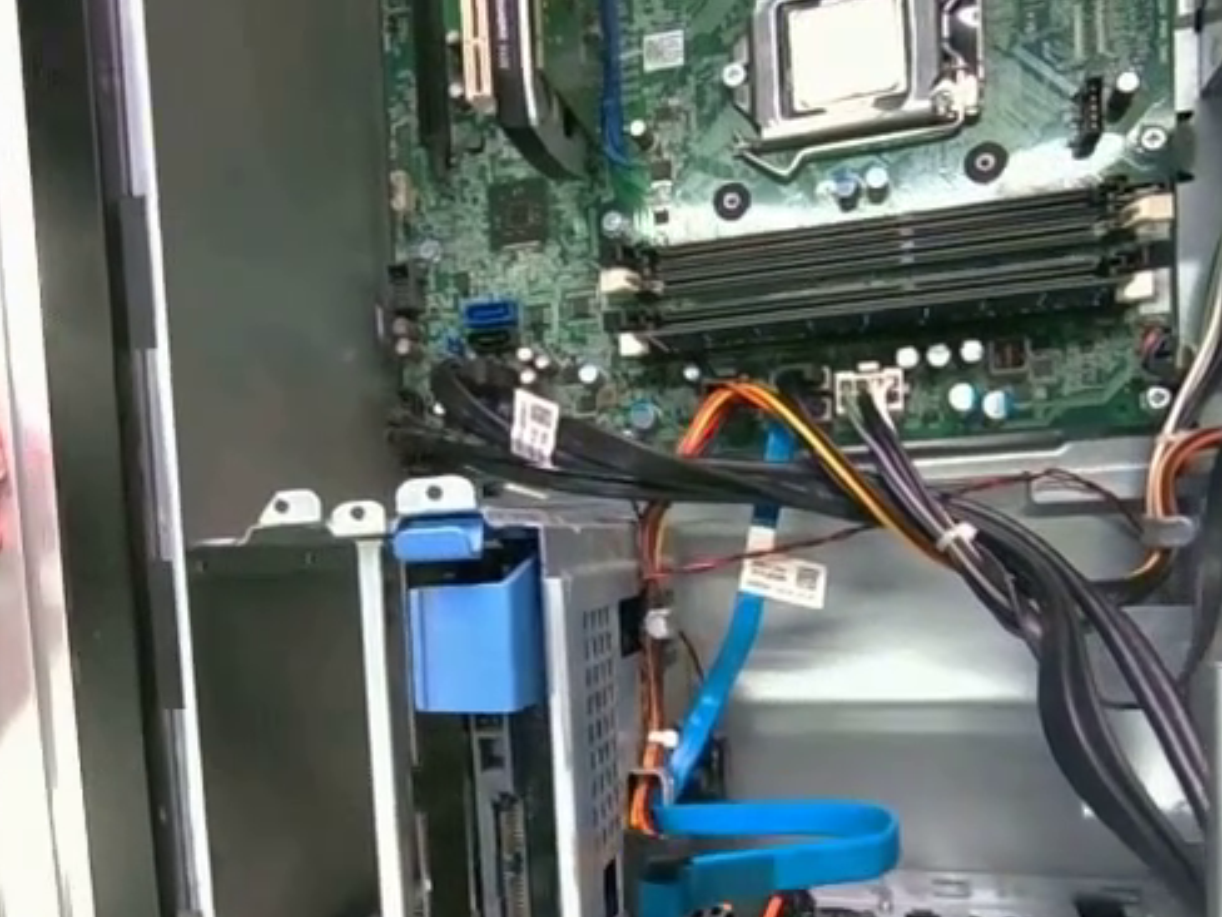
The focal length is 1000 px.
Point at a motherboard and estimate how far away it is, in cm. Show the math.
Location: (822, 194)
Edge pixels: (394, 216), (1173, 216)
Apparent size = 1173 - 394 = 779 px
True size ≈ 24.2 cm
Depth = focal length × true size / apparent size = 1000 × 24.2 / 779 = 31.1 cm
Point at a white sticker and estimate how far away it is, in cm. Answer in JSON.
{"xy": [532, 437], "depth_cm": 27.0}
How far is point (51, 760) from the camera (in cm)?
44.8
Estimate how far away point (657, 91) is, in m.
0.321
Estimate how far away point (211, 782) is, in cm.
24.0
